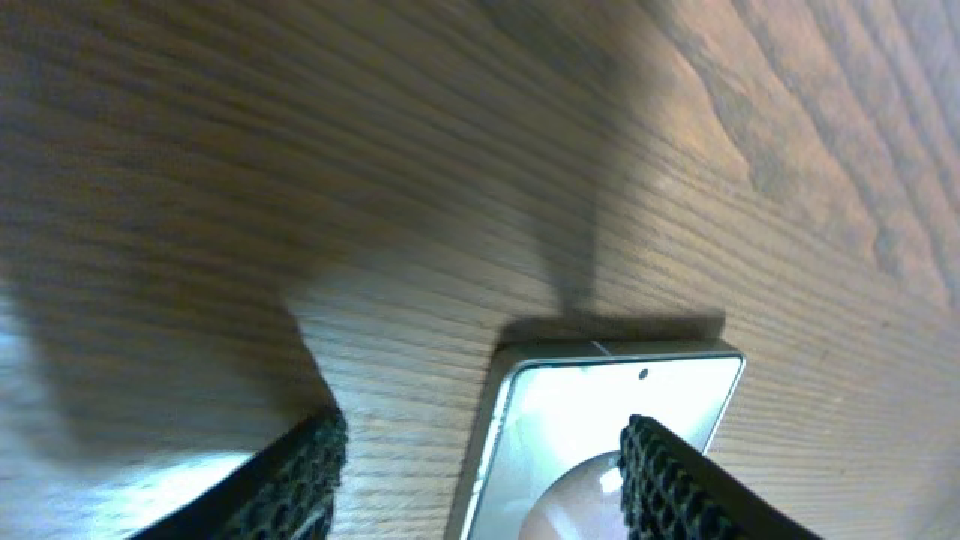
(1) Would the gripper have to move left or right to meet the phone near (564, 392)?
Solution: right
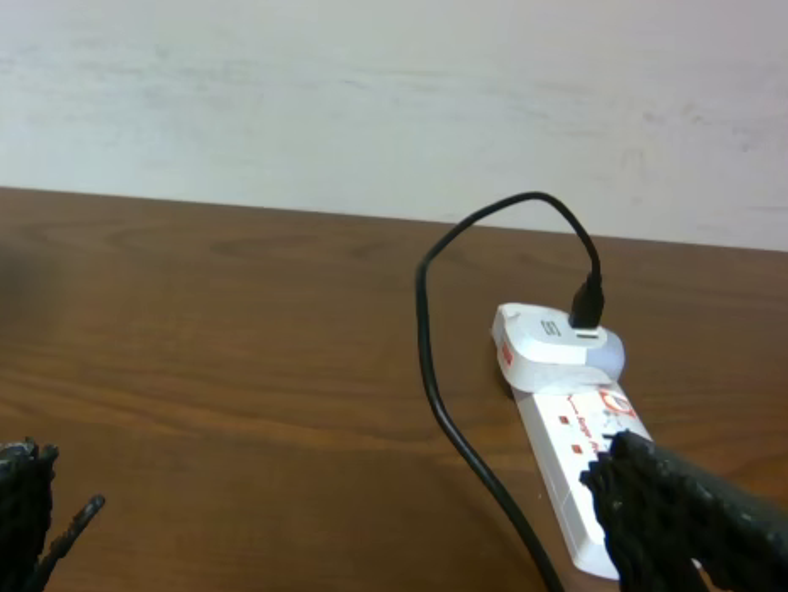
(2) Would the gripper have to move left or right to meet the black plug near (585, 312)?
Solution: right
